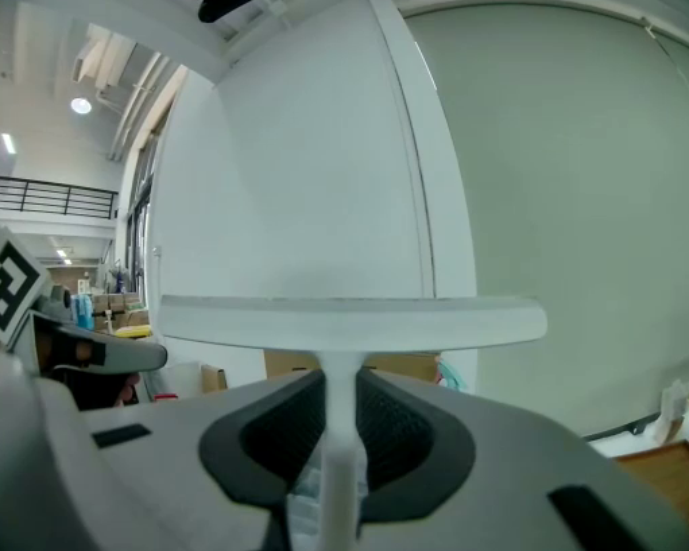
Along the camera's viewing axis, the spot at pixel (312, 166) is 63.6 cm out.
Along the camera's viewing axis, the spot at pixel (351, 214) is 57.4 cm out.
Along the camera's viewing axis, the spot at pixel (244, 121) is 82.3 cm out.
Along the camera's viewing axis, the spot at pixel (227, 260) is 83.9 cm out.
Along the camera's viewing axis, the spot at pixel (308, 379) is 9.6 cm out.
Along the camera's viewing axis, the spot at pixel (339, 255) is 59.1 cm out.
